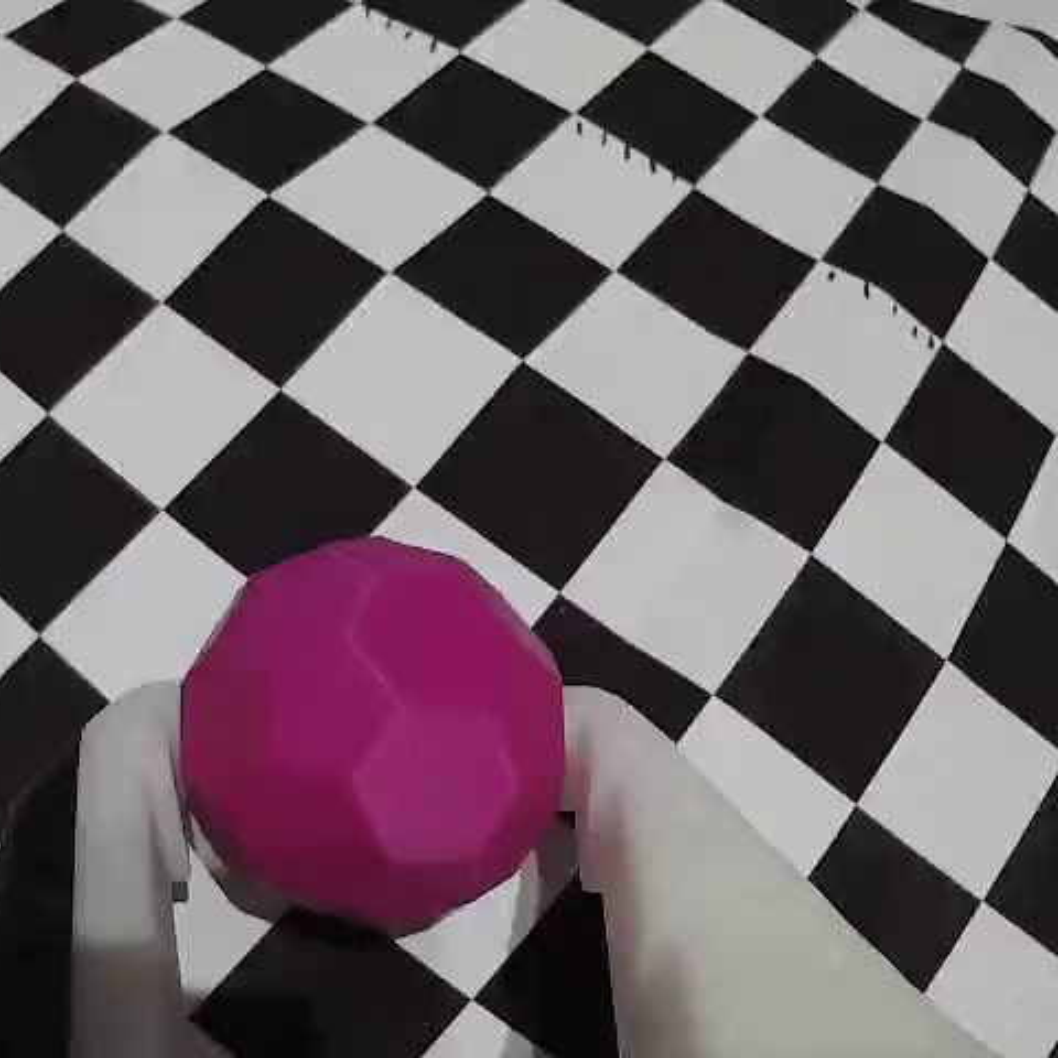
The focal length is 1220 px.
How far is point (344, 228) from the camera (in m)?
0.15
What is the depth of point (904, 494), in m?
0.13
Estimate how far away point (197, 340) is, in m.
0.14
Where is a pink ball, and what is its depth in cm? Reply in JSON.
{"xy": [375, 704], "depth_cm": 9.9}
